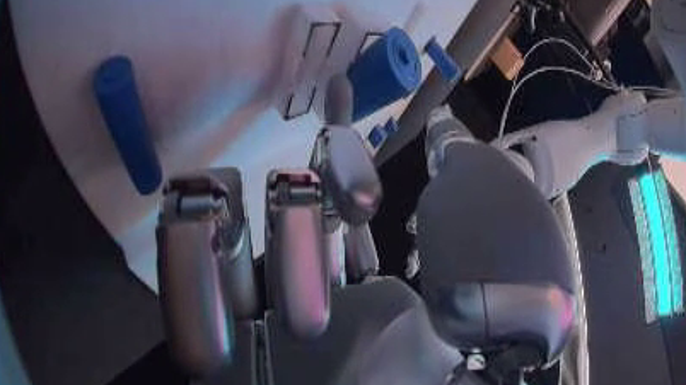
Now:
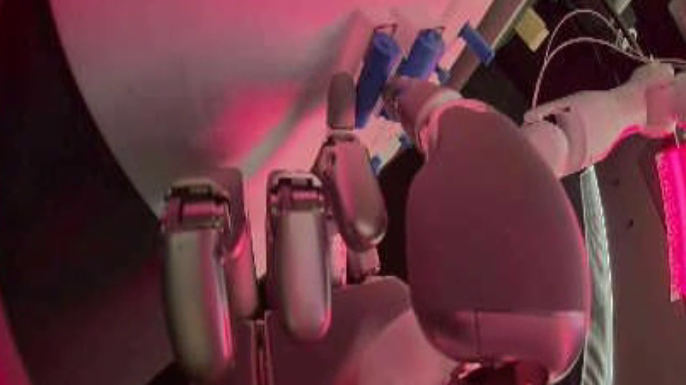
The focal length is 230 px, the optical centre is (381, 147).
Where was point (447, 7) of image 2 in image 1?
[409, 18]
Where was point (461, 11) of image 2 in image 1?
[424, 24]
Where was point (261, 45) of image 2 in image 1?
[188, 31]
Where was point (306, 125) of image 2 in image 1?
[246, 127]
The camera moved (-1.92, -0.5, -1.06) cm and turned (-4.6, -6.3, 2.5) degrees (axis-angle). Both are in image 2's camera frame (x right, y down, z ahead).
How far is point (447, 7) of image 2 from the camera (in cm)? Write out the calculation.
Match in image 1: (409, 18)
Lens distortion: too large to triangulate
Depth ≈ 18.0 cm
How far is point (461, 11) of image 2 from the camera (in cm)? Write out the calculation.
Match in image 1: (424, 24)
Lens distortion: too large to triangulate
Depth ≈ 20.9 cm
